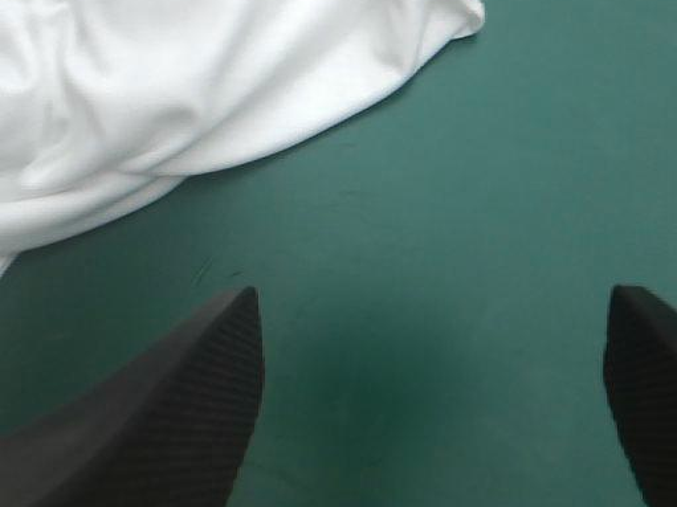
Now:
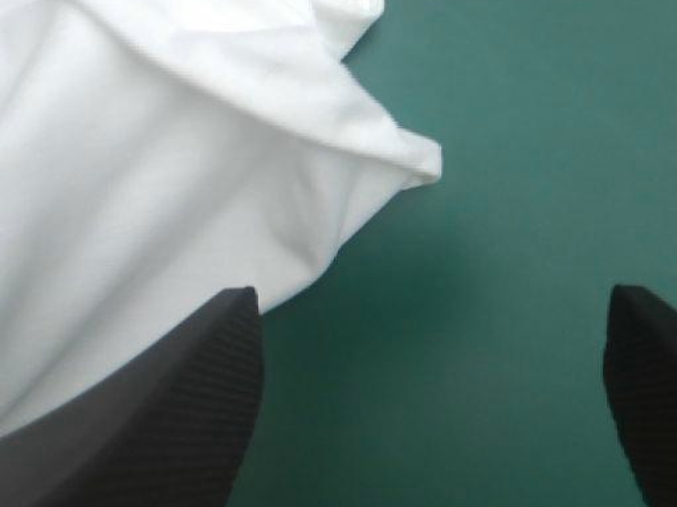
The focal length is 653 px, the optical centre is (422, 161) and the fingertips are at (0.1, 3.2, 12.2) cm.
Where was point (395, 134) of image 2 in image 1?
out of view
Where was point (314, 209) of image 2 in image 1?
[404, 24]
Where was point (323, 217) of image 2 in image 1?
[410, 30]
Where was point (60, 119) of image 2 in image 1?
out of view
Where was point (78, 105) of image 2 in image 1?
out of view
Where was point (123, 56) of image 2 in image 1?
out of view
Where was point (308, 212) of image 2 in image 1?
[400, 28]
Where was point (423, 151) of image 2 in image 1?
out of view
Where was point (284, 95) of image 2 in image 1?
out of view
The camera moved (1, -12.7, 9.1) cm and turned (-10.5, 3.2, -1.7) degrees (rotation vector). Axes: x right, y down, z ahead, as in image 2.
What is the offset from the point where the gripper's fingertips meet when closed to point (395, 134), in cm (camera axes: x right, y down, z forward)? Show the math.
In image 1: out of view, so can't triangulate
Depth by eye ~ 18.7 cm
Right of the camera = (x - centre x) * depth / focal length = (395 - 422) * 18.7 / 653 = -0.8 cm
Down from the camera = (y - centre y) * depth / focal length = (134 - 161) * 18.7 / 653 = -0.8 cm
Offset = (right, down, depth) - fingertips = (-0.8, -0.8, 18.7) - (0.1, 3.2, 12.2) = (-0.9, -4.0, 6.5) cm
Would closing now pinch that exact spot? no
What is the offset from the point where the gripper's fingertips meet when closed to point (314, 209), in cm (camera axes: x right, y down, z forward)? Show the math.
In image 1: (404, 24)
Lens distortion: small
Corrected for the turn = (404, 24) rotated by (10.5, -3.2, 1.7) degrees = (371, -109)
Parallax in y = -109 - 209 = -318 px
Pixels from centre = -109 - 161 = -270 px
Depth = (focal length * move down - pixels from centre * move ahead) / parallax = (653 * (-12.7) - (-270) * 9.1) / (-318) = (-8293.1 - (-2457)) / (-318) = -5836.1 / (-318) = 18.4 cm
Right of the camera = (x - centre x) * depth / focal length = (314 - 422) * 18.4 / 653 = -3.0 cm
Down from the camera = (y - centre y) * depth / focal length = (209 - 161) * 18.4 / 653 = 1.4 cm
Offset = (right, down, depth) - fingertips = (-3.0, 1.4, 18.4) - (0.1, 3.2, 12.2) = (-3.1, -1.8, 6.2) cm
Would closing now pinch that exact spot? no
